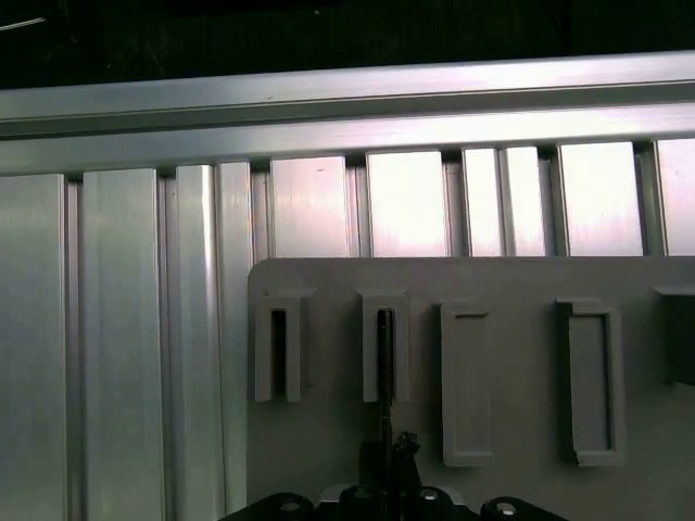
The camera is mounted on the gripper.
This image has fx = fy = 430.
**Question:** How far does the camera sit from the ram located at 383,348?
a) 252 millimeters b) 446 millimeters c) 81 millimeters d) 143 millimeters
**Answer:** d

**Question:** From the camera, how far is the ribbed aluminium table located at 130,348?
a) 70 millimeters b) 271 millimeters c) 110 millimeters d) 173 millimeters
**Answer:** d

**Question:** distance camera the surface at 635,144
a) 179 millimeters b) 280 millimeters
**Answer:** a

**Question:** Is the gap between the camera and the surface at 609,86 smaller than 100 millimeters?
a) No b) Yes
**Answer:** a

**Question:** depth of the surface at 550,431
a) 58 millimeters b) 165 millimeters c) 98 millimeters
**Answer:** b

